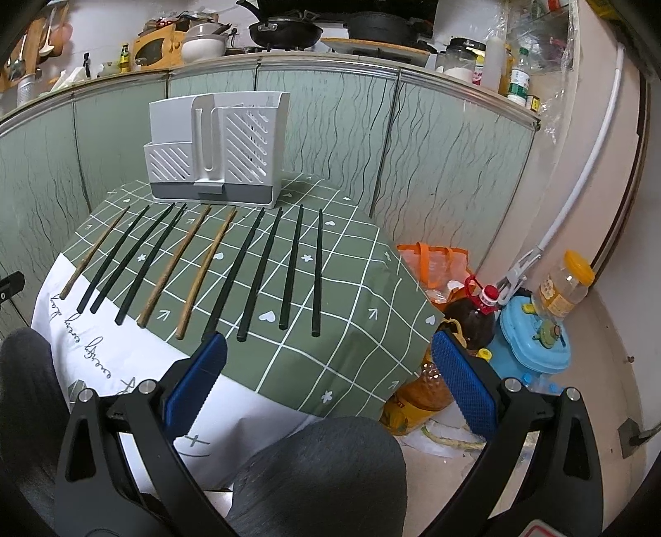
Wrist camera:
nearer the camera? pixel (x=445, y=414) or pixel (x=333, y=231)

That's pixel (x=333, y=231).

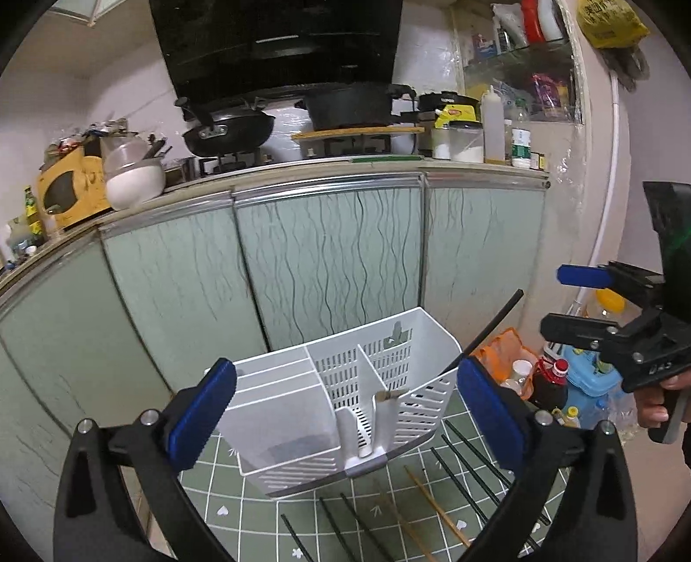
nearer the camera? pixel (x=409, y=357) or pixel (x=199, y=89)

That's pixel (x=409, y=357).

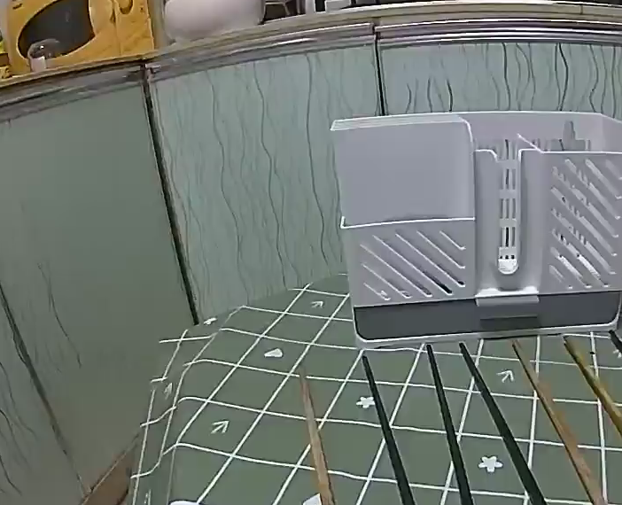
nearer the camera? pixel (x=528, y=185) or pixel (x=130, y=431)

That's pixel (x=528, y=185).

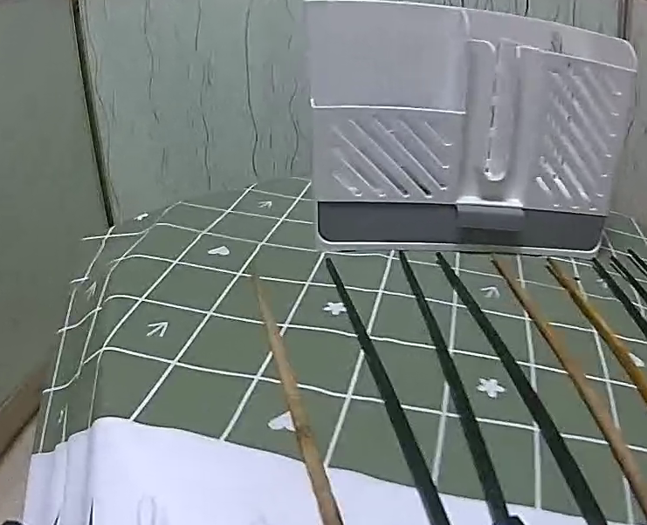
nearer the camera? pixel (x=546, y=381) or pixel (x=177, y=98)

That's pixel (x=546, y=381).

